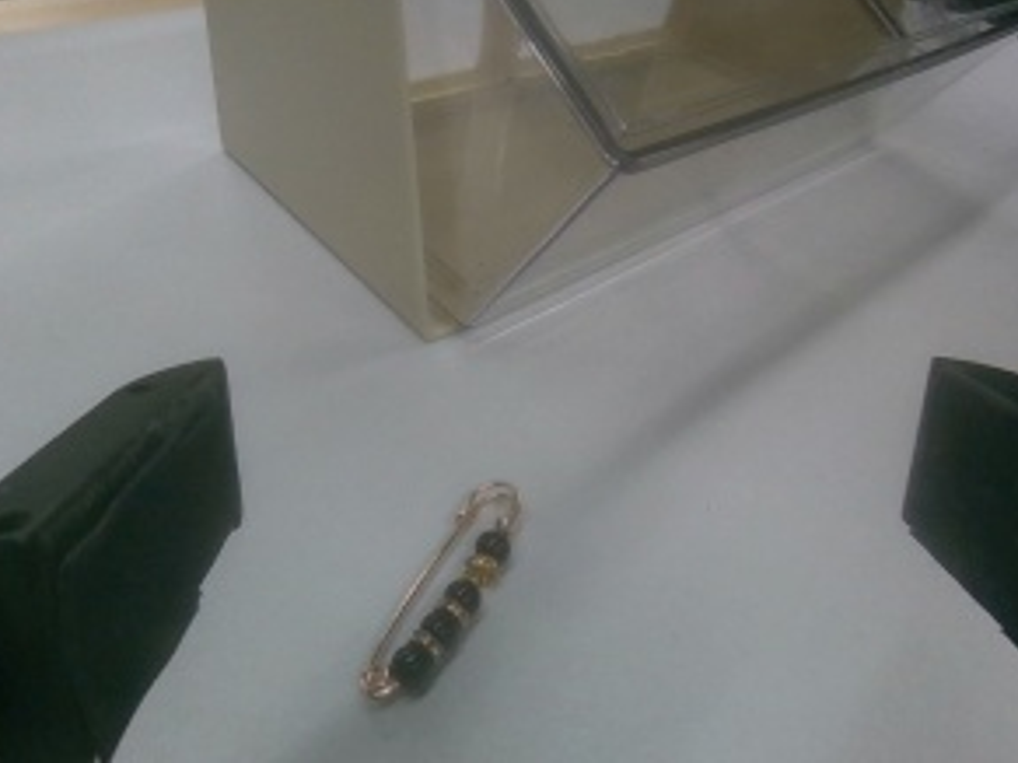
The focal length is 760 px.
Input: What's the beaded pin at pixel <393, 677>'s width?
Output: around 1.5 centimetres
